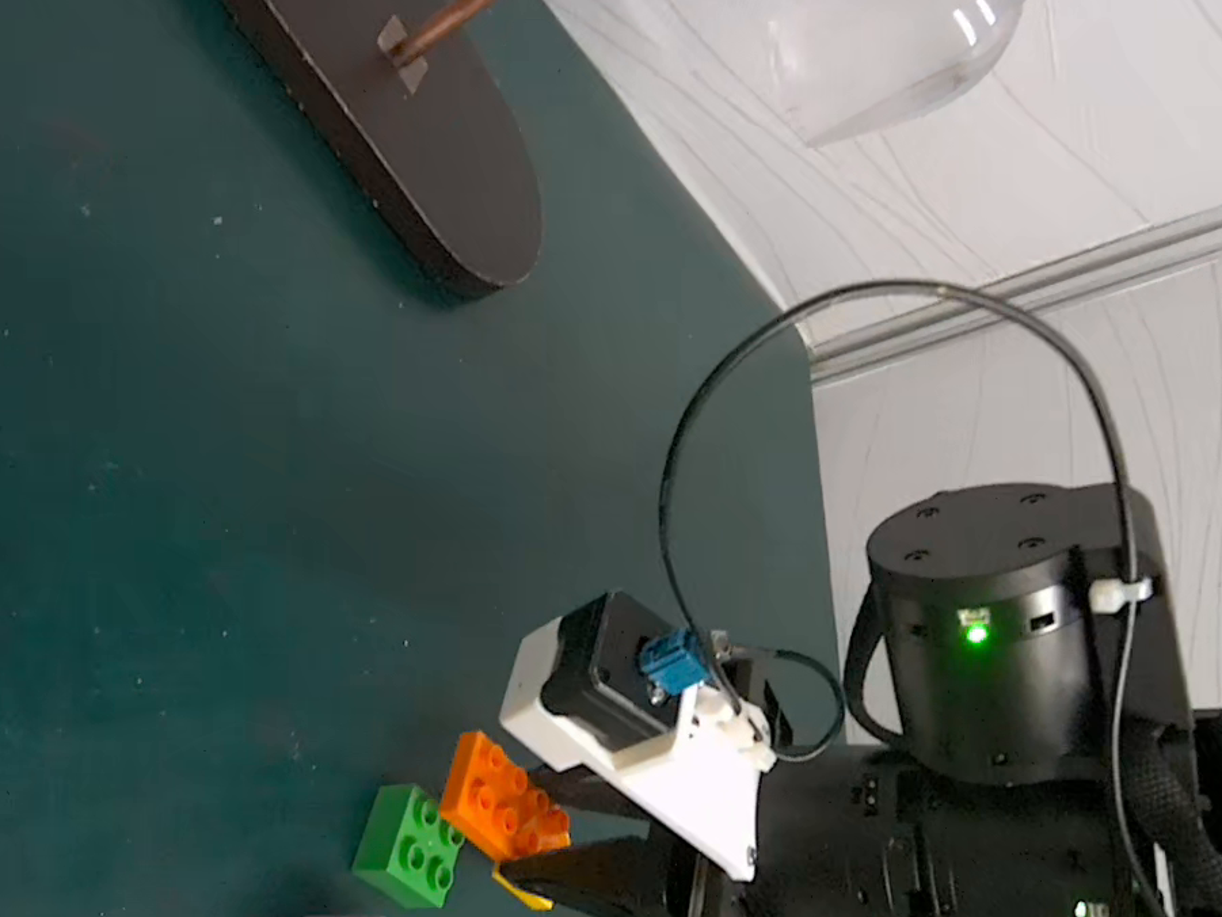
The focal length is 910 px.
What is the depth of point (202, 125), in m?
0.33
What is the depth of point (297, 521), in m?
0.33
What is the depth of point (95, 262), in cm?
28.3
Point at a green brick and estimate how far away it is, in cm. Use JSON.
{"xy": [414, 849], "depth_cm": 32.0}
